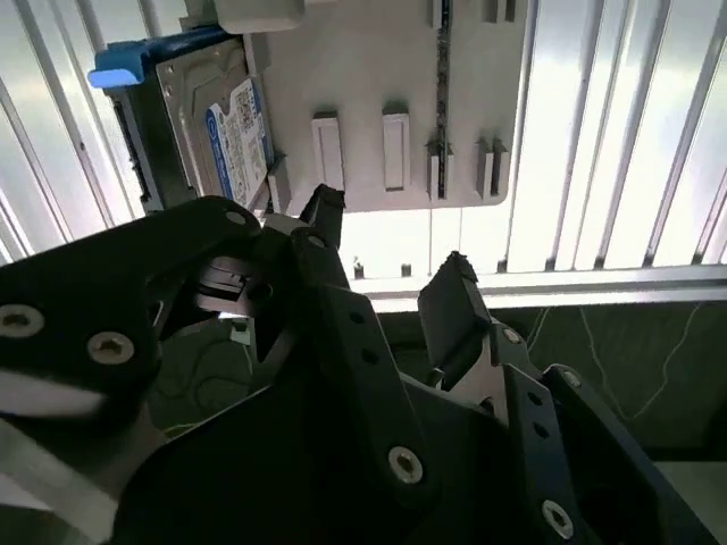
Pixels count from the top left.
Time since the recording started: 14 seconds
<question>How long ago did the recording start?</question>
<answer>14 seconds ago</answer>
<question>Farther one, pixel (224, 359) or the disk at (216, 124)?</question>
<answer>Of pixel (224, 359) and the disk at (216, 124), the one sitting further away is pixel (224, 359).</answer>
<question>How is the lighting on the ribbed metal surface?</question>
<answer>The ribbed metal is brightly lit and looks washed out in places.</answer>
<question>How far apart are the disk at (216, 124) and pixel (250, 256) in real space, point to point, in cm?</question>
<answer>Taking depth into account, the disk at (216, 124) and pixel (250, 256) are 12.7 cm apart.</answer>
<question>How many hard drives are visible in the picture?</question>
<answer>There is one hard drive visible.</answer>
<question>What's the distance from my viewpoint to pixel (638, 30), in cm?</question>
<answer>Looking through the camera, pixel (638, 30) is about 28.1 cm away.</answer>
<question>Is the gap between the camera and pixel (295, 235) smaller than 5 cm? Answer yes or no.</question>
<answer>no</answer>
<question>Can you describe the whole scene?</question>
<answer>A black gripper with two fingers reaches toward a grey plastic holder resting on a ribbed, silvery surface. A hard drive with a white label and a blue-ended part beside it sits at the left of the holder. The area beyond the edge of the ribbed surface is dark, with a few thin wires or strings.</answer>
